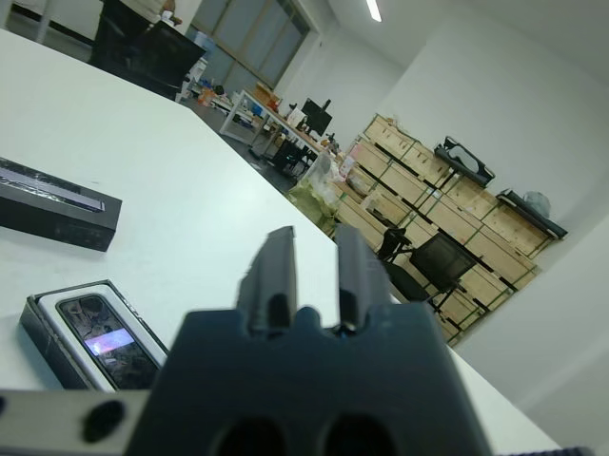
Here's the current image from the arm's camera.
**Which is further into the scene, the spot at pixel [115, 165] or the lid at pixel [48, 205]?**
the spot at pixel [115, 165]

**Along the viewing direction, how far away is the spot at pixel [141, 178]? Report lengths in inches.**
14.7 in

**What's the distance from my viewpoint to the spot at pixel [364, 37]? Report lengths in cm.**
431.9 cm

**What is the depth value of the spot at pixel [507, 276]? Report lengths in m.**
2.396 m

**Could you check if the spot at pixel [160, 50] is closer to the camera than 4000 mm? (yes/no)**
yes

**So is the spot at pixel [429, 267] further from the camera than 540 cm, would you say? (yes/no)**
no

